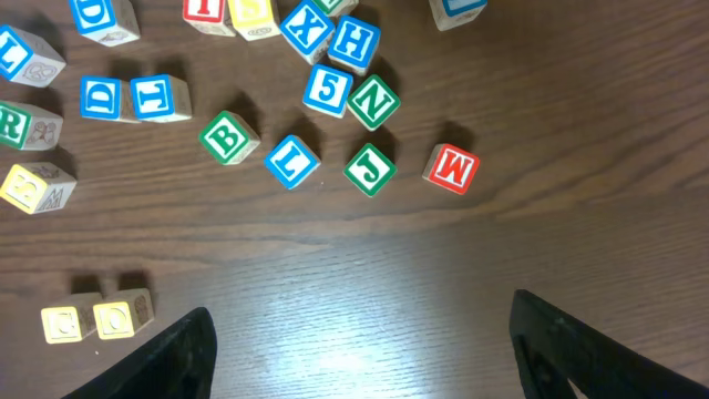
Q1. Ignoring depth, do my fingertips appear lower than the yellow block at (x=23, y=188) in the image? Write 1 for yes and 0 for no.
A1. 1

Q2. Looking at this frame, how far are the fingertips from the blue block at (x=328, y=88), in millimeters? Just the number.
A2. 204

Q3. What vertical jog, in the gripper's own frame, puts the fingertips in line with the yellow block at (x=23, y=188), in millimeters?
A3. 38 down

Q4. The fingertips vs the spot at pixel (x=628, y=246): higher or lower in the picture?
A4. lower

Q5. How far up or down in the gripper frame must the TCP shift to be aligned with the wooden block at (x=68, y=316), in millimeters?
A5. 138 down

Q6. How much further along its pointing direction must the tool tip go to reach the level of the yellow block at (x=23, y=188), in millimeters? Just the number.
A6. 183

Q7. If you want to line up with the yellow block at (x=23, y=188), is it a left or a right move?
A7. left

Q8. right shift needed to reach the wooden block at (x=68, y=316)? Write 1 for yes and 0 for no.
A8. 0

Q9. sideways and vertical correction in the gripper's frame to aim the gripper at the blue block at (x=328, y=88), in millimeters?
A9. 18 left, 35 up

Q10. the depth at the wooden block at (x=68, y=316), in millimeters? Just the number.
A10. 291

